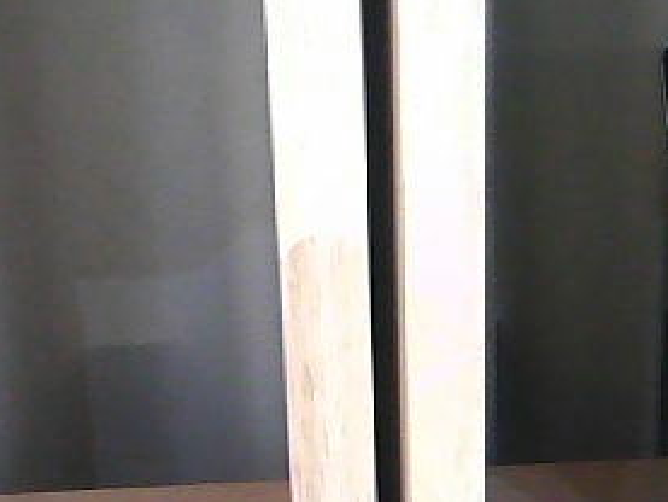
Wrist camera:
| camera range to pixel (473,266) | 0.192 metres |
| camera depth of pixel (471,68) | 0.187 metres |
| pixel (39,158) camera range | 0.608 metres |
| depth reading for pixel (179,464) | 0.636 metres |
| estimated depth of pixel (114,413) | 0.633 metres |
